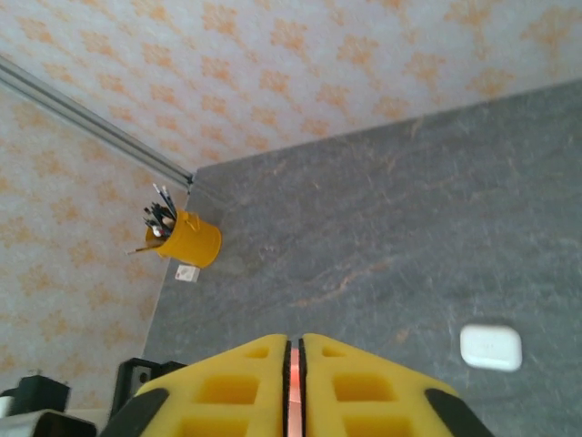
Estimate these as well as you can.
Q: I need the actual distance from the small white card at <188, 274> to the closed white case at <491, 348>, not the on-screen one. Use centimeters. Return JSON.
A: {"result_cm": 55.6}
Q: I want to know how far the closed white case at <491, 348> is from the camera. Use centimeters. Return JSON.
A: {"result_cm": 38.2}
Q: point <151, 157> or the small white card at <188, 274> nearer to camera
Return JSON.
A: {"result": "small white card at <188, 274>"}
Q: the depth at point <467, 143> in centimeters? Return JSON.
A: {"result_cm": 50.8}
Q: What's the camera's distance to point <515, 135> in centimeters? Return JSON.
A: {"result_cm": 47.5}
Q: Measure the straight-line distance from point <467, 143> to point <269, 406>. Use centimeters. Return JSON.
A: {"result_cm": 53.3}
